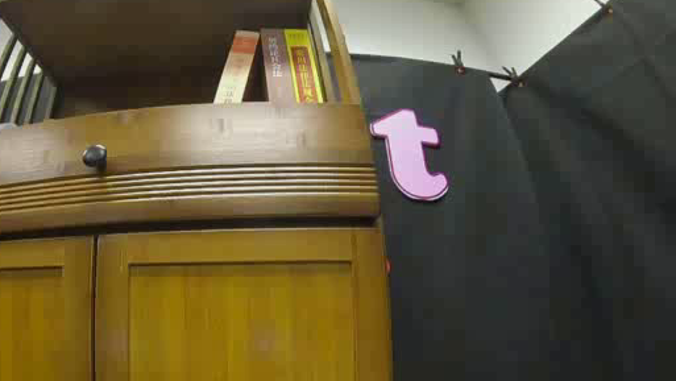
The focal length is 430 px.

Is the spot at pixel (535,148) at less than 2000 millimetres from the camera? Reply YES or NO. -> YES
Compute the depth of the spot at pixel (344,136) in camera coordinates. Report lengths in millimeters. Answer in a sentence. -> The range from the camera to the spot at pixel (344,136) is 450 millimetres.
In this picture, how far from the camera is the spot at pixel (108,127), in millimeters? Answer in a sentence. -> The distance between the lens and the spot at pixel (108,127) is 411 millimetres.
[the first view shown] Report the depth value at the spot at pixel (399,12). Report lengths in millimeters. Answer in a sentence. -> The estimated depth of the spot at pixel (399,12) from the camera is 1536 millimetres.
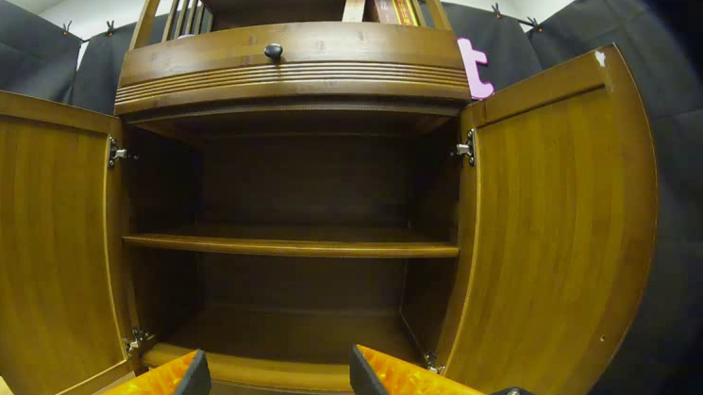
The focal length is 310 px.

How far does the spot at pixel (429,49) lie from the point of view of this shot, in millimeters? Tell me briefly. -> The depth of the spot at pixel (429,49) is 400 millimetres.
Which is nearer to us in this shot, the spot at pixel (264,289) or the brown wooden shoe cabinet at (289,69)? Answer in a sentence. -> Checking the spot at pixel (264,289) against the brown wooden shoe cabinet at (289,69), the one with less depth is the brown wooden shoe cabinet at (289,69).
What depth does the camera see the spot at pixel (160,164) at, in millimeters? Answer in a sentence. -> The spot at pixel (160,164) appears at a camera distance of 523 millimetres.
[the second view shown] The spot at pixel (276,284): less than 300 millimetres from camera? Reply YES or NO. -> NO
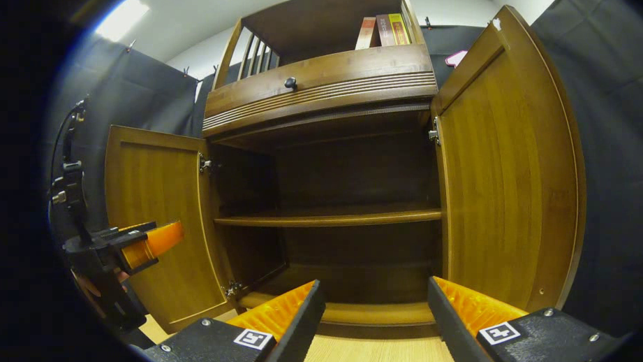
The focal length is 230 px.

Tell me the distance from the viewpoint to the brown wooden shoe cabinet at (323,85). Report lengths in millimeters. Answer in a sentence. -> The distance between the lens and the brown wooden shoe cabinet at (323,85) is 407 millimetres.
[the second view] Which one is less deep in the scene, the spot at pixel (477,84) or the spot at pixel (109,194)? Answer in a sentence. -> Of the spot at pixel (477,84) and the spot at pixel (109,194), the camera is closer to the spot at pixel (109,194).
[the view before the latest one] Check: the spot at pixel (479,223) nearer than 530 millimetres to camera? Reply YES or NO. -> YES
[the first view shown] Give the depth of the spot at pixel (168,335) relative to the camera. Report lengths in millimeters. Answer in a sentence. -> In camera coordinates, the spot at pixel (168,335) has a depth of 326 millimetres.
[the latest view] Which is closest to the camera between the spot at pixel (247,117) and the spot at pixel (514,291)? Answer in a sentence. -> Comparing the spot at pixel (247,117) with the spot at pixel (514,291), the nearer to the camera is the spot at pixel (514,291).
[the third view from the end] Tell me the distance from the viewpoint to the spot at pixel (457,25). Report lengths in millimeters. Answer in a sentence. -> The distance from the camera to the spot at pixel (457,25) is 1616 millimetres.
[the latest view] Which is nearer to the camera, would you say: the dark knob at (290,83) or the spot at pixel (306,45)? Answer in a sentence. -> Of the dark knob at (290,83) and the spot at pixel (306,45), the shallower in depth is the dark knob at (290,83).
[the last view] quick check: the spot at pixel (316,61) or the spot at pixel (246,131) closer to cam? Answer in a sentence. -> Comparing the spot at pixel (316,61) and the spot at pixel (246,131), the smaller distance from the camera belongs to the spot at pixel (316,61).
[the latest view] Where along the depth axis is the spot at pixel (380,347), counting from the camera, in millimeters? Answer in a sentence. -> The spot at pixel (380,347) is at a depth of 385 millimetres.
